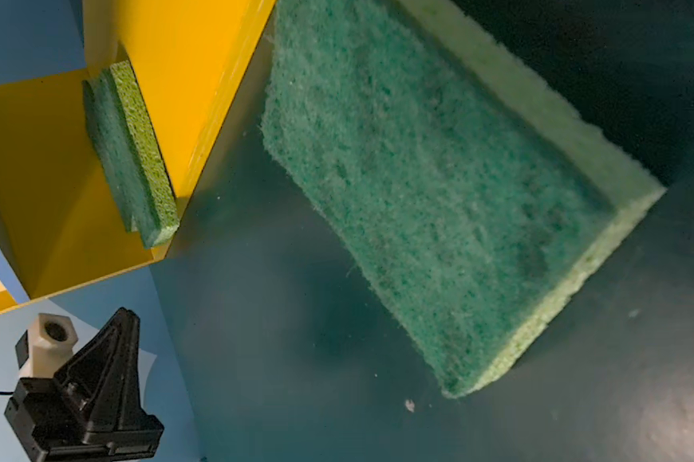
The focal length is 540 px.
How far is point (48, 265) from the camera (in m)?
0.505
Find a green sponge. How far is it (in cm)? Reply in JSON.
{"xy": [478, 197], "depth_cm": 11.9}
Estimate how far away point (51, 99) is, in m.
0.534
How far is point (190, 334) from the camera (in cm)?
54.7
